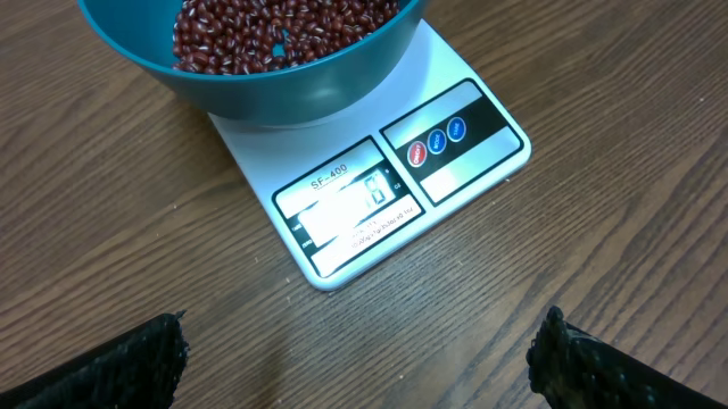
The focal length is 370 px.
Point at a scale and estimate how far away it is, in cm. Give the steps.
Location: (360, 175)
Opposite edges: (264, 208), (479, 79)
Span in the image = sqrt((479 - 264)**2 + (208 - 79)**2) = 251 px
Actual span ~ 15.1 cm
Depth = focal length * actual span / span in the image = 370 * 15.1 / 251 = 22.3 cm
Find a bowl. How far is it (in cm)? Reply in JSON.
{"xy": [291, 96], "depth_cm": 15.2}
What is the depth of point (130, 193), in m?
0.234
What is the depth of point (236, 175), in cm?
23.5
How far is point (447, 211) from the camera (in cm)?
20.5
